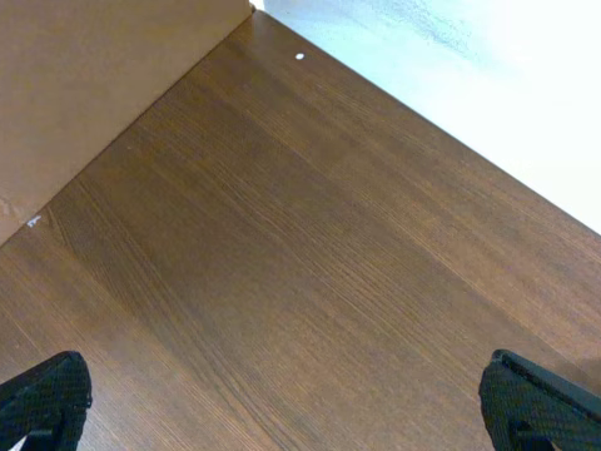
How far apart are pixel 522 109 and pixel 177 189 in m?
0.40

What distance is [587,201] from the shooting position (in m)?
0.46

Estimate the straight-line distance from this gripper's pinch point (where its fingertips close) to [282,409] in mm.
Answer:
370

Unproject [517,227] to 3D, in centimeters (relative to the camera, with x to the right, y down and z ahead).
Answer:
(25.9, 0.2, 48.7)

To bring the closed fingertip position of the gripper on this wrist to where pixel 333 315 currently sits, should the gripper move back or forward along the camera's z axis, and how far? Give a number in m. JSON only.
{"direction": "forward", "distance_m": 0.363}

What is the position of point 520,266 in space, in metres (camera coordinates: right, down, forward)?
(0.254, 0.047, 0.472)

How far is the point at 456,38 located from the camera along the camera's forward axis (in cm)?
41.0

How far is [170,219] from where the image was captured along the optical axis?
0.50 metres

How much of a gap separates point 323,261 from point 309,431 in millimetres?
182

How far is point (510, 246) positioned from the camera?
18.88 inches

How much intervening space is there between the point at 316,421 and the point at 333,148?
1.052 ft

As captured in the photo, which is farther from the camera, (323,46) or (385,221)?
(323,46)

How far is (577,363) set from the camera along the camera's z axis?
0.44 m

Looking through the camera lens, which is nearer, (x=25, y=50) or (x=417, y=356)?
(x=25, y=50)

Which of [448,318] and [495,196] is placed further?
[495,196]

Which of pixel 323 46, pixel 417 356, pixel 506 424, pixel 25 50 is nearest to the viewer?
pixel 506 424

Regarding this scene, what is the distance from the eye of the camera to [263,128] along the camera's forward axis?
0.53m

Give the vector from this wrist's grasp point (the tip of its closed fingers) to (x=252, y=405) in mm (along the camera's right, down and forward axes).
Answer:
(-49, 157, 334)

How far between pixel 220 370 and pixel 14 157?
0.32m

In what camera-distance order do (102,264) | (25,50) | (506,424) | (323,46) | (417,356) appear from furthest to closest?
(323,46), (102,264), (417,356), (25,50), (506,424)

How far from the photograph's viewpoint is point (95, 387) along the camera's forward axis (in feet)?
1.43

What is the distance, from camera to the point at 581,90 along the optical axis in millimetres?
364

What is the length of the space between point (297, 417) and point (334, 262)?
172mm

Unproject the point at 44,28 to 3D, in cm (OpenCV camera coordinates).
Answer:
(-24.0, -18.5, 37.4)

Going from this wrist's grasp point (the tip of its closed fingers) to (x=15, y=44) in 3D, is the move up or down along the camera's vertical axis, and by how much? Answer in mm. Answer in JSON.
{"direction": "up", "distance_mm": 199}

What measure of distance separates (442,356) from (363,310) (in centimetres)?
9.7

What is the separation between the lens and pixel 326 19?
0.52 metres
